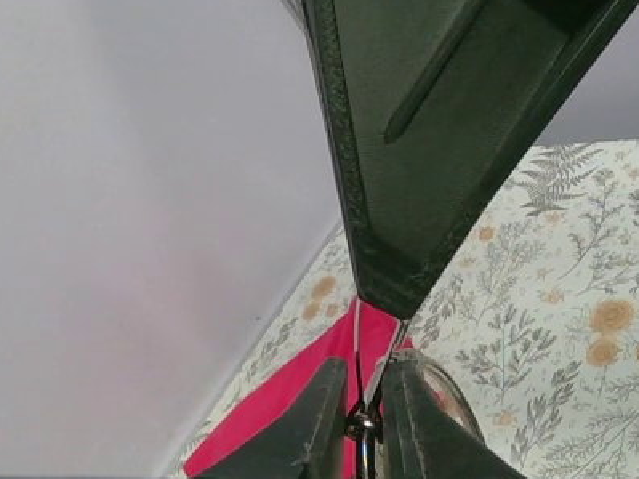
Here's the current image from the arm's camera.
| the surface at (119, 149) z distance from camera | 76 cm |
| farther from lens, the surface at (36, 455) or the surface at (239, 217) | The surface at (239, 217) |
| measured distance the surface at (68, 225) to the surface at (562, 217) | 55 cm |
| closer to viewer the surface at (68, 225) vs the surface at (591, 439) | The surface at (591, 439) |
